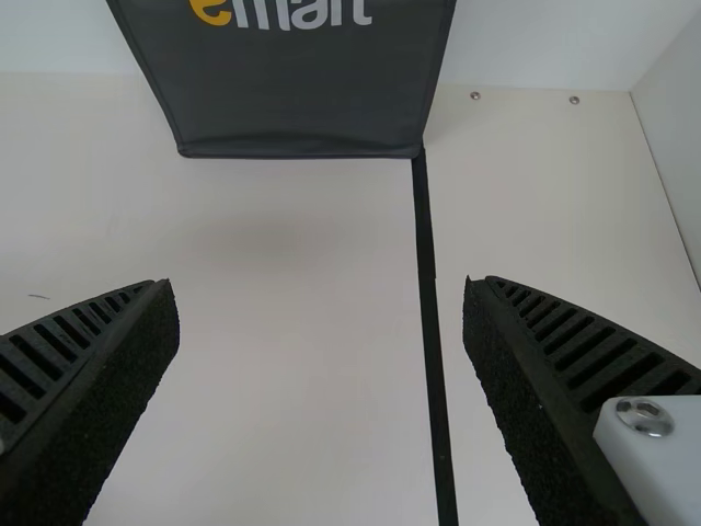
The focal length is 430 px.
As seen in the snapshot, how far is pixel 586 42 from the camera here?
0.534 metres

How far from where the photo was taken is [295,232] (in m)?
0.486

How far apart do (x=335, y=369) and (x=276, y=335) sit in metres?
0.069

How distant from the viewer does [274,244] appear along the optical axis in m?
0.478

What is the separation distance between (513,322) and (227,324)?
0.385 meters

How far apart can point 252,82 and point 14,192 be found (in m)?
0.320

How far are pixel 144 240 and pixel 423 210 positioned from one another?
0.318 m

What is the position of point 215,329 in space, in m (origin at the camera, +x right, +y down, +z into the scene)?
(-0.138, 0.067, 0.436)

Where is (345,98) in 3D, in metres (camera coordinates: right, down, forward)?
(-0.006, -0.169, 0.441)

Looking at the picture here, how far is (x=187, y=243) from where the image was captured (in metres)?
0.475

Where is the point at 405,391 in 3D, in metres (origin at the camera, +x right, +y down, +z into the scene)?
(0.053, 0.125, 0.417)

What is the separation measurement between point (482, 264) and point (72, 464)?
0.453 m

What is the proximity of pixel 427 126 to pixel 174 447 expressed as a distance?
0.466 meters

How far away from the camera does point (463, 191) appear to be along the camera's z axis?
1.705 feet

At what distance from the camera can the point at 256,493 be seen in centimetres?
37.4

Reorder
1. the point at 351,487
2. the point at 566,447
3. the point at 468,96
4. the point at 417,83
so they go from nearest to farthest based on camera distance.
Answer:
the point at 566,447
the point at 351,487
the point at 417,83
the point at 468,96

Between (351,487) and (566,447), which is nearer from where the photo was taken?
(566,447)

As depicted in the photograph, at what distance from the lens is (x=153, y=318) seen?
4.02 inches

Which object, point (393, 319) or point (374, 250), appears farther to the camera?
point (374, 250)

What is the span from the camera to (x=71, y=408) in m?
0.070

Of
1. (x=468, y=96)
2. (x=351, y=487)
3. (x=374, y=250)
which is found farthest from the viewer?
(x=468, y=96)

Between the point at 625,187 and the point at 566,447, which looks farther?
the point at 625,187

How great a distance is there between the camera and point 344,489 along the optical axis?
1.244 ft
